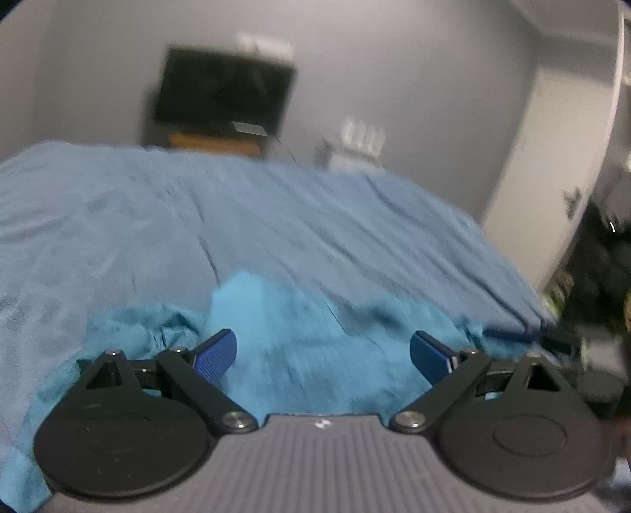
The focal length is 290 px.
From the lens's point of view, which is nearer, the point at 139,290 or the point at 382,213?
the point at 139,290

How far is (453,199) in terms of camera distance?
2.362 m

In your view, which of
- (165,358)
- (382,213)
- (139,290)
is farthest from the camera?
(382,213)

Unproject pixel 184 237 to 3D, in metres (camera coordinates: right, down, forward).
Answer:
(-0.229, -0.048, 0.463)

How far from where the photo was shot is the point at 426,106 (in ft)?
6.126

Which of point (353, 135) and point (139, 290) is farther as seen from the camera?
point (353, 135)

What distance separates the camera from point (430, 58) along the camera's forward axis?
1659mm

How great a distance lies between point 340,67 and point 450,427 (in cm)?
205.3

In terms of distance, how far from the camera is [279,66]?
4.610 feet

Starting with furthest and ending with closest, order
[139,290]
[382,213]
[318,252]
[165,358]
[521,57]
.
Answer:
[521,57], [382,213], [318,252], [139,290], [165,358]

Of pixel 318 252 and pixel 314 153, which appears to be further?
pixel 314 153

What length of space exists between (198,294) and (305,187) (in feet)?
1.857

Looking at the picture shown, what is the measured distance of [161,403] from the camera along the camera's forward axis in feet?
0.199

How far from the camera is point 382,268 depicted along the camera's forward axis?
0.598 metres

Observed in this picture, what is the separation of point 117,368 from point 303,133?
6.408 ft

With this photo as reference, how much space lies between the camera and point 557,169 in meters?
1.726

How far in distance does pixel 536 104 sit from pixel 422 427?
10.342ft

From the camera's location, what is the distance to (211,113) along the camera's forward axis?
147.1 centimetres

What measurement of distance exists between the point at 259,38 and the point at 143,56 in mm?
732

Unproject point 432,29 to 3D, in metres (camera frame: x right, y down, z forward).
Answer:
(0.855, -1.763, 1.517)

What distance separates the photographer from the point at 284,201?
732 mm

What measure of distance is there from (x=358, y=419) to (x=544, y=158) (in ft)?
9.276

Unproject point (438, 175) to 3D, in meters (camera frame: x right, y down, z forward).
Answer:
(1.001, -0.744, 2.202)
